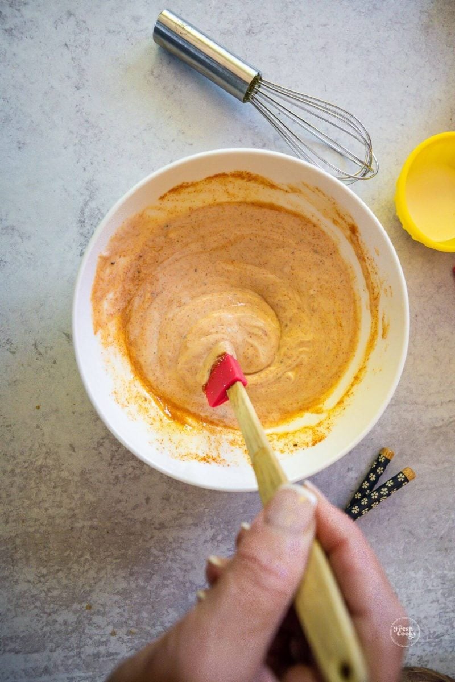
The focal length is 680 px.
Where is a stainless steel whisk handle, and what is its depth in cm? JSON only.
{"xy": [205, 54], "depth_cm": 49.6}
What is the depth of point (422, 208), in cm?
53.1
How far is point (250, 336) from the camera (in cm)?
51.5
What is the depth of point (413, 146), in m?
0.531
